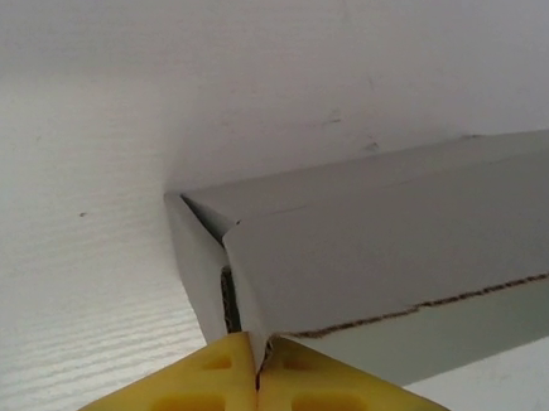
### distance camera the surface at 15,39
17.1 cm

### please estimate depth for the surface at 231,179
20.6 cm

### Which of the two, the surface at 408,68 or the surface at 449,407, is further from the camera?
The surface at 449,407

